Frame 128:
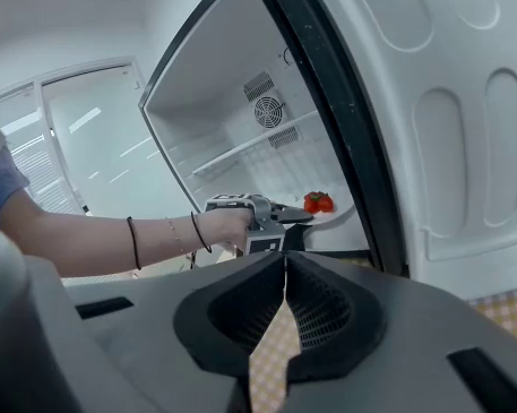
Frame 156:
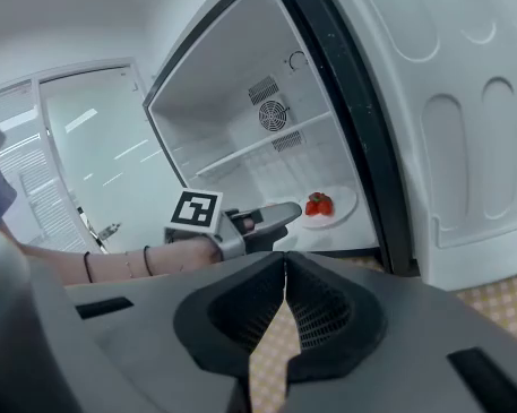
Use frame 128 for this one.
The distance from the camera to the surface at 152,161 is 56.7 inches.
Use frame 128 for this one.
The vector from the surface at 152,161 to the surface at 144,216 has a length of 19.4 inches.
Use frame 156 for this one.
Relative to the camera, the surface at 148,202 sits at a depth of 56.4 inches.
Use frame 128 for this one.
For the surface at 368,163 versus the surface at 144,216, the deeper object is the surface at 144,216.
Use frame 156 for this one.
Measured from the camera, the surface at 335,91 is 4.6 inches away.
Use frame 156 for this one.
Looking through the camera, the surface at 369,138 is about 4.7 inches away.
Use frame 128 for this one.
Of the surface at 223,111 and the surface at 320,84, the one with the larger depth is the surface at 223,111.
